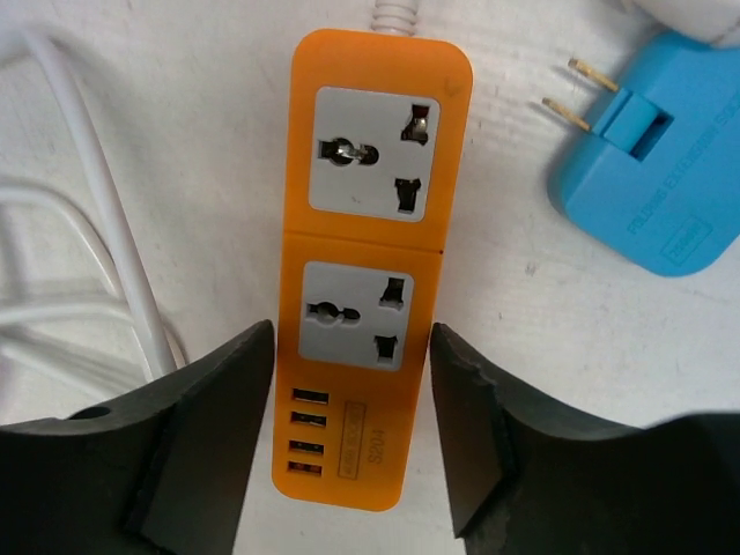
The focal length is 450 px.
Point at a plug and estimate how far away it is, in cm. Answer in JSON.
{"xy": [645, 179], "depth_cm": 13.5}
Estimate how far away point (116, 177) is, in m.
0.167
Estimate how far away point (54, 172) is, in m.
0.169
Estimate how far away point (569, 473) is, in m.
0.049
